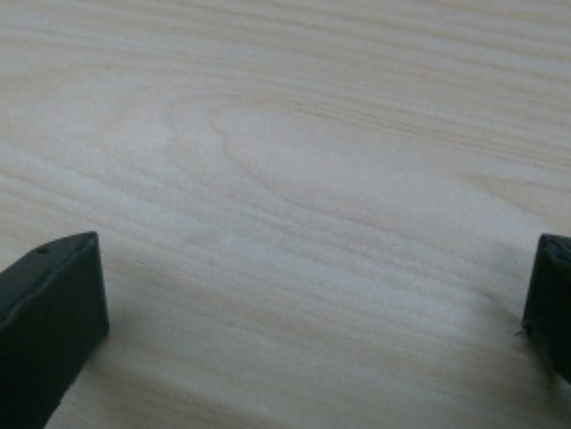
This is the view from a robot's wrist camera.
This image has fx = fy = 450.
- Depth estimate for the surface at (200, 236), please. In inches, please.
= 4.3
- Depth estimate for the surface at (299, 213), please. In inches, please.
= 4.5
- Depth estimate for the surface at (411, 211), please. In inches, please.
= 4.5
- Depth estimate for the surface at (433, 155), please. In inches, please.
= 4.8
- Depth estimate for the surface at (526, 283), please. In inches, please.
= 4.2
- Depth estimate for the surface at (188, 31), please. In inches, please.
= 5.7
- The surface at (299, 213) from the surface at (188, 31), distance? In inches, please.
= 2.9
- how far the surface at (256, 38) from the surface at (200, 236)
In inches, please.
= 2.8
